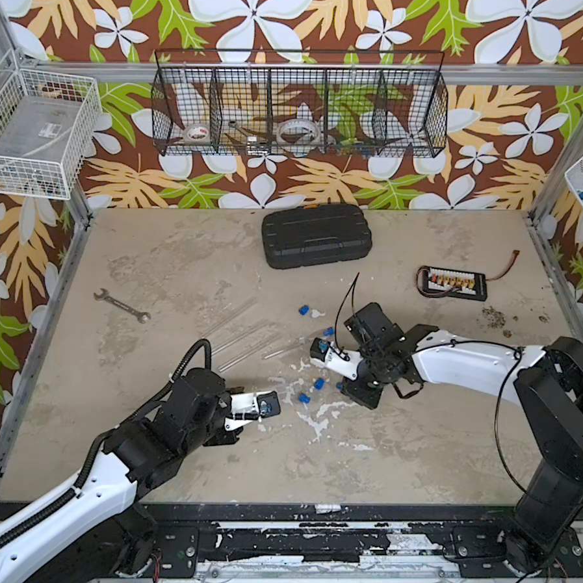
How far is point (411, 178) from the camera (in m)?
1.19
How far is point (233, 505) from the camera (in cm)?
81.9
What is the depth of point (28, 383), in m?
0.99
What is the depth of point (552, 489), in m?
0.56
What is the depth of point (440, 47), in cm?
93.0
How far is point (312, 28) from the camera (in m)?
0.90
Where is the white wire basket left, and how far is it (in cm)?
(28, 129), 87.0 cm
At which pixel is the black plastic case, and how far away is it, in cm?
(308, 234), 110.2 cm
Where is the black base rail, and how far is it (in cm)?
(312, 542), 76.8 cm
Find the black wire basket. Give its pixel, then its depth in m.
(240, 103), 1.018 m
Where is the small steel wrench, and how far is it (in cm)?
(103, 294), 107.6 cm
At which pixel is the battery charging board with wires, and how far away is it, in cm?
(433, 280), 107.9 cm
